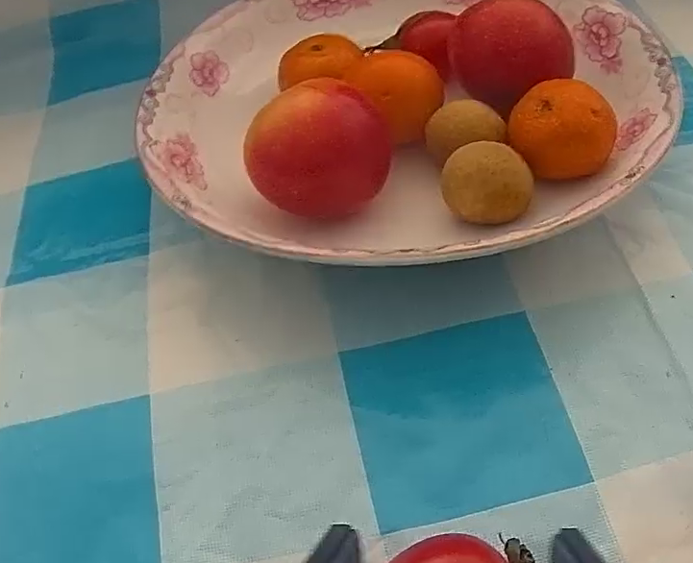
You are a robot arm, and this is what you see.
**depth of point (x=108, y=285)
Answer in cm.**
It's about 23.5 cm away.

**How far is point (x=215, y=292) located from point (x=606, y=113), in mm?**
roughly 134 mm

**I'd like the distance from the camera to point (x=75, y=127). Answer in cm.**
I'd estimate 30.1 cm.

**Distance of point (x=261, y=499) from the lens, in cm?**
Depth: 17.9 cm.

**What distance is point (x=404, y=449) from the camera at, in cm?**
Maybe 18.4 cm.

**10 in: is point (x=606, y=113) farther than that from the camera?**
no

